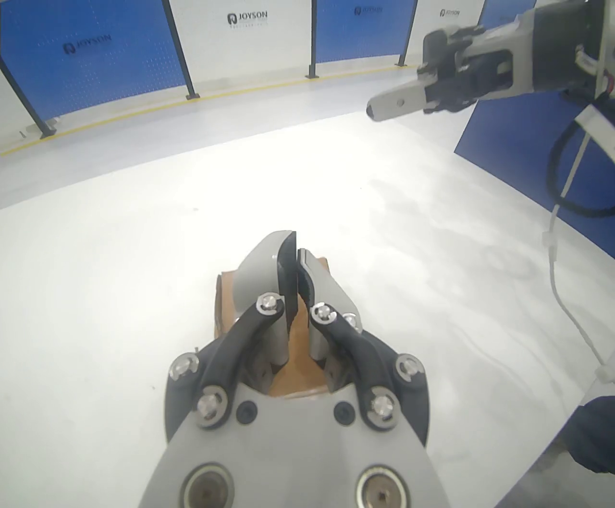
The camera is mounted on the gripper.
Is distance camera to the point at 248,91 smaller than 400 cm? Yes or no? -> yes
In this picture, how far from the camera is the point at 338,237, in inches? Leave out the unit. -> 11.8
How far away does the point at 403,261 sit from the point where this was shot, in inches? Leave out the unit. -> 10.8
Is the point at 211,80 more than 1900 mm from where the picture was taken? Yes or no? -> yes
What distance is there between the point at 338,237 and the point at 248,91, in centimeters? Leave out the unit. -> 306.5
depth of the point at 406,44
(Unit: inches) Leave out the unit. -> 118.6
